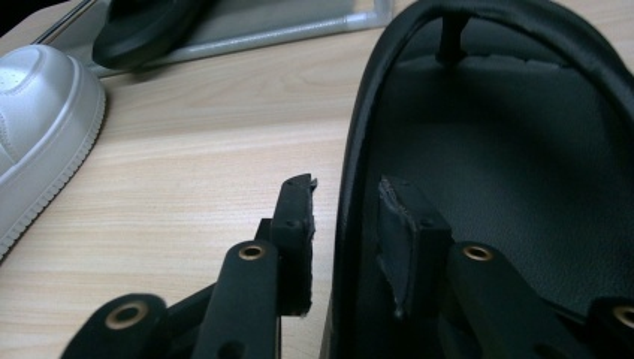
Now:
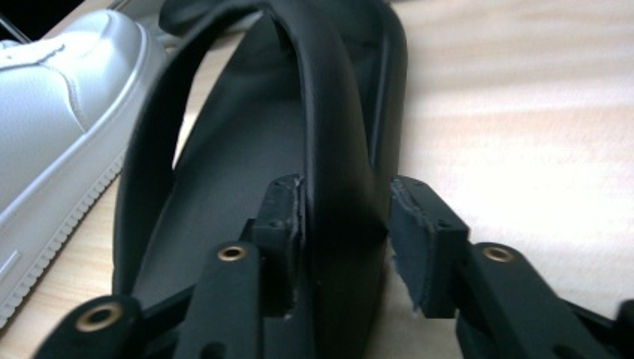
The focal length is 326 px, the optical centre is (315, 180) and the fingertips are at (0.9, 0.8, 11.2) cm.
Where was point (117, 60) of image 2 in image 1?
[48, 94]
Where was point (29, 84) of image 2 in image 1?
out of view
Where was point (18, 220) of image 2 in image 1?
out of view
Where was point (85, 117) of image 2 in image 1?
[15, 149]
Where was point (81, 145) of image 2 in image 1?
[11, 175]
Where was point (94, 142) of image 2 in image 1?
[25, 172]
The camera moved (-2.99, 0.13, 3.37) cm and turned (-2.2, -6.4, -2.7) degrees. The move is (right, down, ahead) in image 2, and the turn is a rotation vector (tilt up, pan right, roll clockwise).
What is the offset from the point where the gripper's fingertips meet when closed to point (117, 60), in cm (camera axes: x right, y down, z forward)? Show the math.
In image 1: (48, 94)
Lens distortion: small
With the camera's turn undone = (48, 94) rotated by (2.2, 6.4, 2.7) degrees = (106, 77)
Shift in y = 77 - 60 = 17 px
Pixels from centre = 77 - 180 = -103 px
Depth = (focal length * move down - pixels from centre * move ahead) / shift = (326 * 0.13 - (-103) * 3.37) / 17 = (42.38 - (-347.11)) / 17 = 389.49 / 17 = 22.9 cm
Right of the camera ~ -14.1 cm
Down from the camera ~ -8.5 cm
From the fingertips = (right, down, depth) - fingertips = (-14.1, -8.5, 22.9) - (0.9, 0.8, 11.2) = (-15.0, -9.3, 11.7) cm
If I closed now, would that point be between the fingertips? no
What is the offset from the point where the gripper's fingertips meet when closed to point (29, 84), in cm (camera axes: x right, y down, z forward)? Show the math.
In image 1: out of view, so can't triangulate
Estimated depth ~ 18.1 cm
Right of the camera ~ -16.1 cm
Down from the camera ~ -5.4 cm
From the fingertips = (right, down, depth) - fingertips = (-16.1, -5.4, 18.1) - (0.9, 0.8, 11.2) = (-17.0, -6.2, 6.9) cm
If I closed now, would that point be between the fingertips? no
